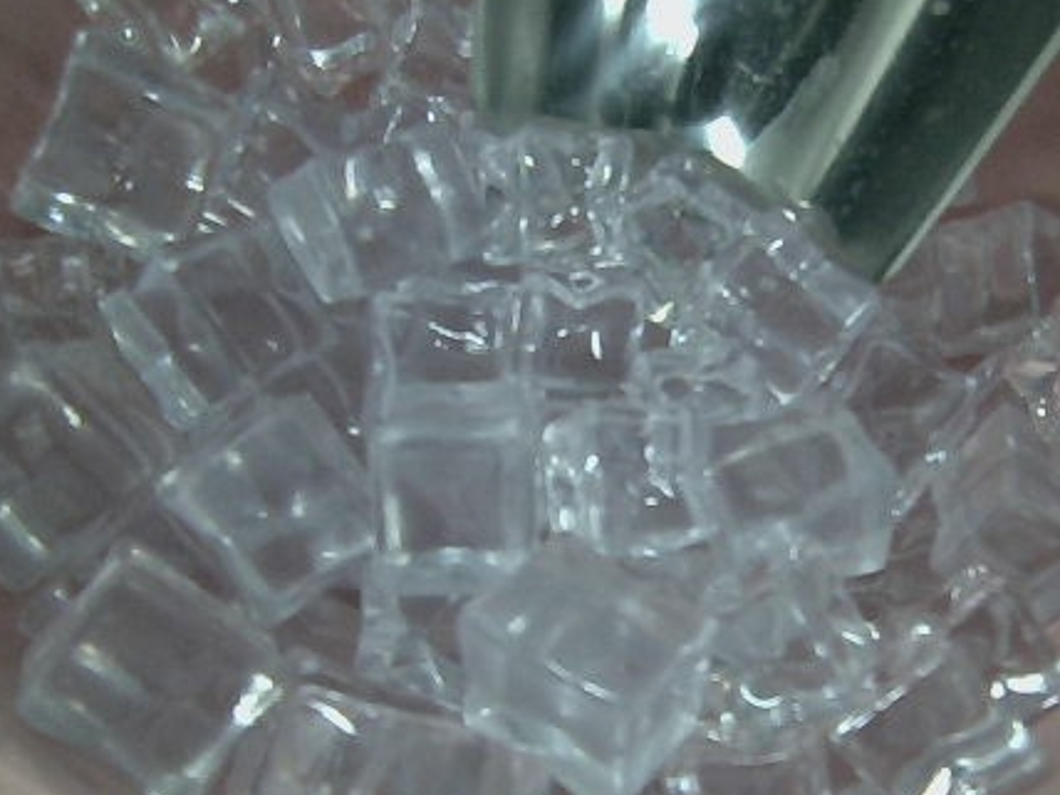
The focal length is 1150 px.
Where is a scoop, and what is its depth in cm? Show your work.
Location: (838, 35)
Endpoints: (476, 76), (1036, 76)
Apparent size = 1036 − 476 = 560 px
True size ≈ 8.7 cm
Distance from the camera = focal length × true size ÷ apparent size = 1150 × 8.7 ÷ 560 = 17.9 cm
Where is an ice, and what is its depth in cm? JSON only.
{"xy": [583, 650], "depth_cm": 14.0}
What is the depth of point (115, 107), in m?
0.174
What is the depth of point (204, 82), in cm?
18.7
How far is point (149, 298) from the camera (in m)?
0.157
